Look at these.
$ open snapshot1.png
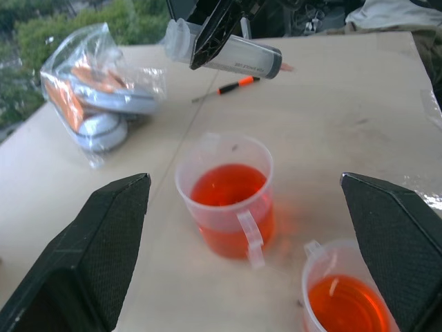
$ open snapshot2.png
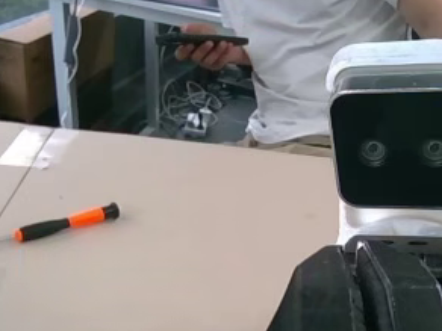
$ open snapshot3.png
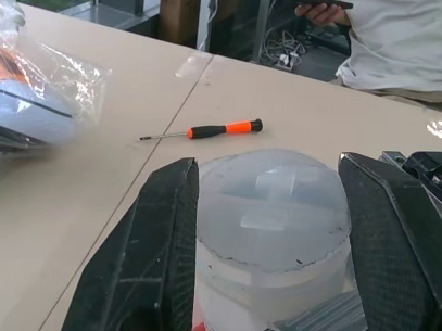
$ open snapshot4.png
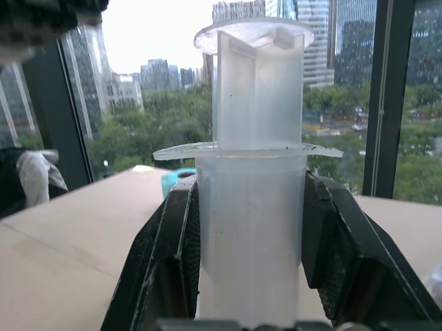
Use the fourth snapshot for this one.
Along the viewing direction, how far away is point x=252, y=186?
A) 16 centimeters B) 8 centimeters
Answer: B)
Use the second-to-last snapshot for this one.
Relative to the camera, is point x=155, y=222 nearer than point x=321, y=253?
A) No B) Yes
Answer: B)
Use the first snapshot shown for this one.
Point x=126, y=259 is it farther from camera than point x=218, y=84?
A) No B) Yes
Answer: A)
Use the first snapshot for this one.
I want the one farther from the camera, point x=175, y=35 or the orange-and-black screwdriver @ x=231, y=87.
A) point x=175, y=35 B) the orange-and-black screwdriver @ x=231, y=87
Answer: B)
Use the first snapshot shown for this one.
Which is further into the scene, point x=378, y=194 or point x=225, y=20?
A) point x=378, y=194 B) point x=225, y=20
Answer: B)
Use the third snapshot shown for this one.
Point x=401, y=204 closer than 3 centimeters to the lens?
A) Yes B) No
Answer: B)
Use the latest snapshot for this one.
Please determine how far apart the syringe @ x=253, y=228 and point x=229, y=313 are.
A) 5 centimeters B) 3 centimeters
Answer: B)
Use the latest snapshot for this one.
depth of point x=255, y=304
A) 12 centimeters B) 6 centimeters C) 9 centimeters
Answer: C)
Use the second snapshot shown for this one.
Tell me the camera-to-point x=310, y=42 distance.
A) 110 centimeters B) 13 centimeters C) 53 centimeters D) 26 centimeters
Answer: A)
